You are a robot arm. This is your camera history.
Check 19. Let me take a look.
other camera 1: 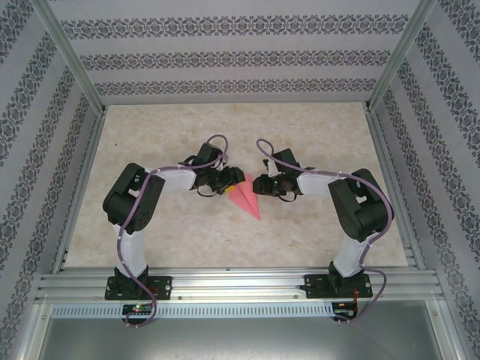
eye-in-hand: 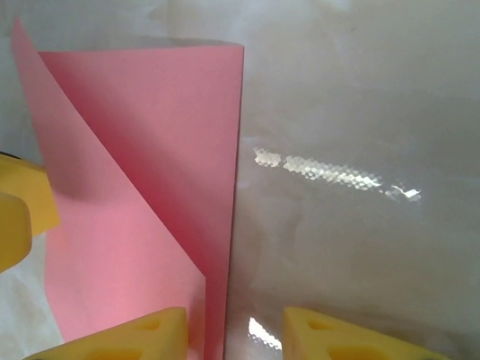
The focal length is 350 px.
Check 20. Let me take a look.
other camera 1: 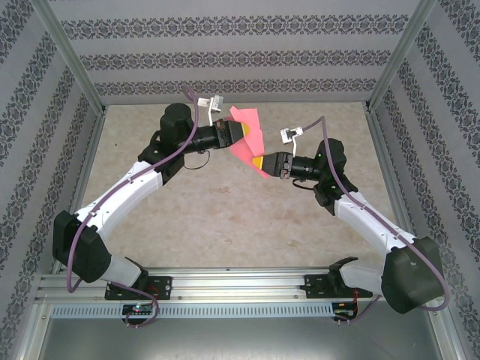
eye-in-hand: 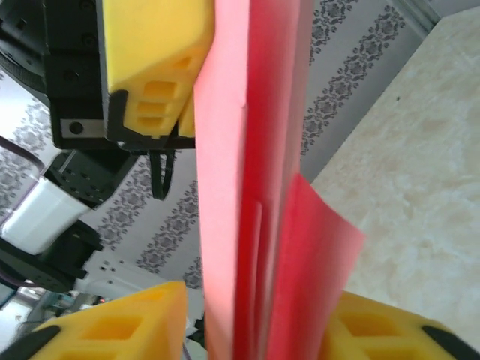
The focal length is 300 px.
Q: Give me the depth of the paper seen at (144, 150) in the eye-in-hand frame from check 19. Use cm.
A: ~11.5 cm.
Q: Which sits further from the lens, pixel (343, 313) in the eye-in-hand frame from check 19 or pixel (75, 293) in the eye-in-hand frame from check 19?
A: Pixel (75, 293) in the eye-in-hand frame from check 19.
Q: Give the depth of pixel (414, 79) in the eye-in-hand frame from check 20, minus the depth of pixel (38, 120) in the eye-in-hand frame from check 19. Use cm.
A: 45.6 cm.
